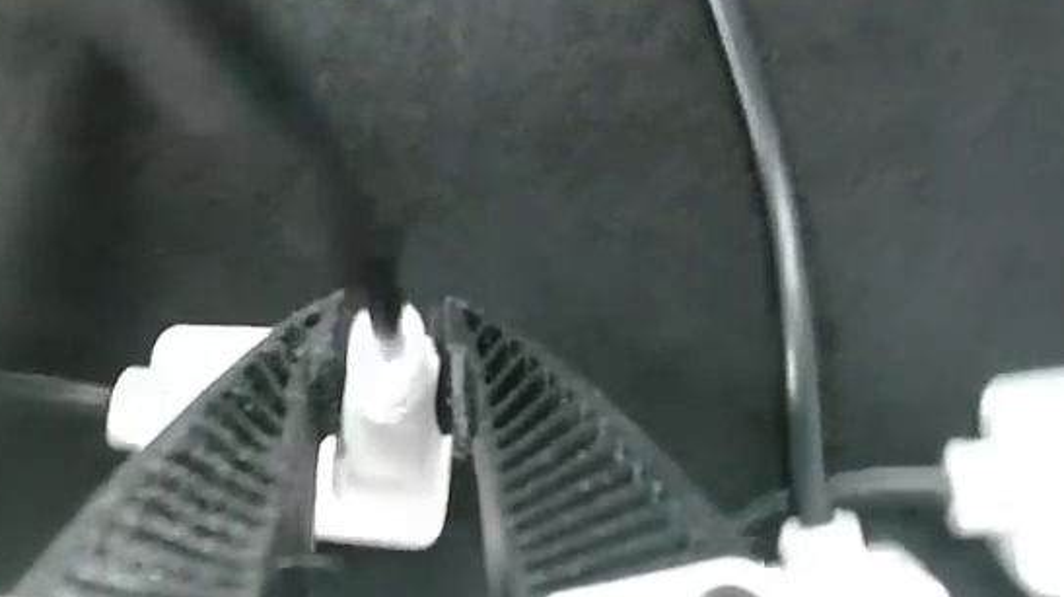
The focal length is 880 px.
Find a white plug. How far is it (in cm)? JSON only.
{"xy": [1020, 477], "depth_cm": 12.4}
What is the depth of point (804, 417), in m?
0.142
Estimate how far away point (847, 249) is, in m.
0.142
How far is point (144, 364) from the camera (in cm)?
15.9
